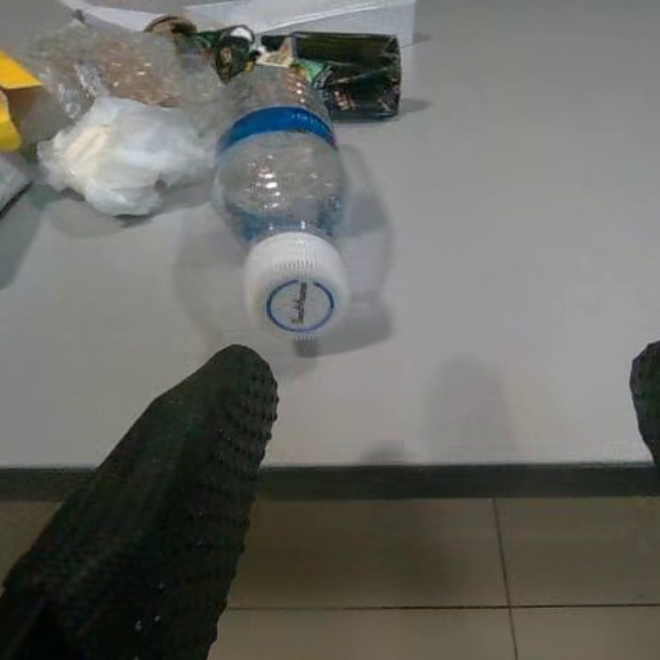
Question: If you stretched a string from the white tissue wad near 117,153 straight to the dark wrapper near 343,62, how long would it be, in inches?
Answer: 5.5 inches.

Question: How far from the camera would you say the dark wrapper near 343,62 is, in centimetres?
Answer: 31.4 centimetres.

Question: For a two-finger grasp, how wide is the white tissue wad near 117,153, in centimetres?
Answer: 6.2 centimetres.

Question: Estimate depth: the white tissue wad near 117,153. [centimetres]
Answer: 23.8 centimetres.

